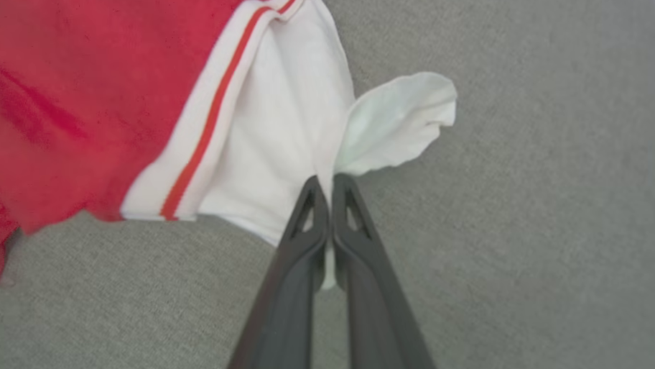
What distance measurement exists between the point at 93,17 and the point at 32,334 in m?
0.166

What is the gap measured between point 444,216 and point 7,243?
0.749ft

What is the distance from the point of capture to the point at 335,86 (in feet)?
0.548

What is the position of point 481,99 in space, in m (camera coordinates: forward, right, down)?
(0.207, 0.092, -0.051)

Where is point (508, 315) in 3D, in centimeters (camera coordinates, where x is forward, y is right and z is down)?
(19.8, 10.1, 7.3)

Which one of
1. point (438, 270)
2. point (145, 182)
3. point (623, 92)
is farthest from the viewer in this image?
point (623, 92)

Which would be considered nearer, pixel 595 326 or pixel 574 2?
pixel 595 326

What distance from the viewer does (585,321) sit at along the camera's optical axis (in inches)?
8.07

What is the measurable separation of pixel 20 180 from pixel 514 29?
290mm

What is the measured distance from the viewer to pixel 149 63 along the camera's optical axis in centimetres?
17.8

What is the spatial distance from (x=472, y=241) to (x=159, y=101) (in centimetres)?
18.4

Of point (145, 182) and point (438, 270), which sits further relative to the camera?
point (438, 270)

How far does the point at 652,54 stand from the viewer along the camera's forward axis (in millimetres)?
240

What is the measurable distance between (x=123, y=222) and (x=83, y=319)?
0.052 meters

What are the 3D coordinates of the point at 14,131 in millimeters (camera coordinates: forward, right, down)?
(164, -154, -26)

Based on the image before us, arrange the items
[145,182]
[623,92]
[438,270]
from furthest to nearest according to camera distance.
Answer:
[623,92] → [438,270] → [145,182]

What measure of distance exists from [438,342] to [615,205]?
14.2 cm

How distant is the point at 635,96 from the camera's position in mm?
230

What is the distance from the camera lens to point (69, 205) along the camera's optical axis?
16.6 cm

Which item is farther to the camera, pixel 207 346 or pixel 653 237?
pixel 653 237

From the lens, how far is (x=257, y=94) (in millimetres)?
170

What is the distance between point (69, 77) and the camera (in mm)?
169

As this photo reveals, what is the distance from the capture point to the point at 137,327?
175mm
